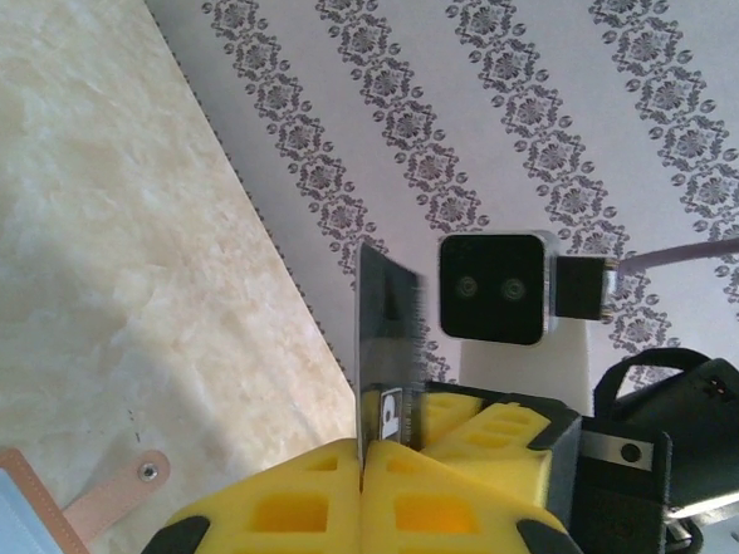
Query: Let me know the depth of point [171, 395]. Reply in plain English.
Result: Relative to the camera, point [171, 395] sits at a depth of 340 mm.
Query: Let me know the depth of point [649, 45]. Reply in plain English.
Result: Relative to the camera, point [649, 45] sits at a depth of 553 mm.
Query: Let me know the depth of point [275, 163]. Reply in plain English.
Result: Relative to the camera, point [275, 163] sits at a depth of 669 mm.
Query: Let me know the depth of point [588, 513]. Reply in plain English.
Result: Relative to the camera, point [588, 513] sits at a depth of 159 mm.
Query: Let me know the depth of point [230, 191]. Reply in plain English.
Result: Relative to the camera, point [230, 191] sits at a depth of 566 mm.
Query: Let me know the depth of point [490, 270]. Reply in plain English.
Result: Relative to the camera, point [490, 270] sits at a depth of 188 mm.
